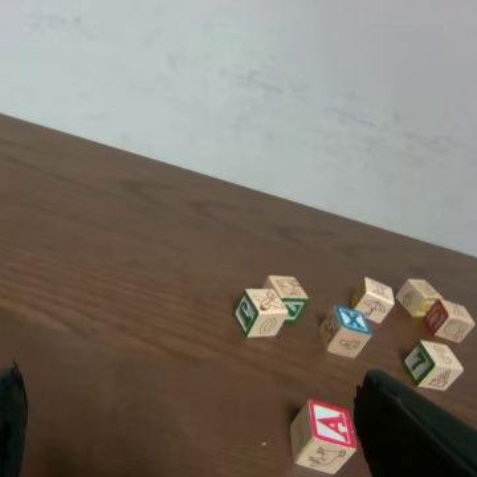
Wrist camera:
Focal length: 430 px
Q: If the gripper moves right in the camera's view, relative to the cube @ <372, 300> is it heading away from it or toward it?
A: toward it
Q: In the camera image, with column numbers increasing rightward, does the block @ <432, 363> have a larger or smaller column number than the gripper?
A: larger
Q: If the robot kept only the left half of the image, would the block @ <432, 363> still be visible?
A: no
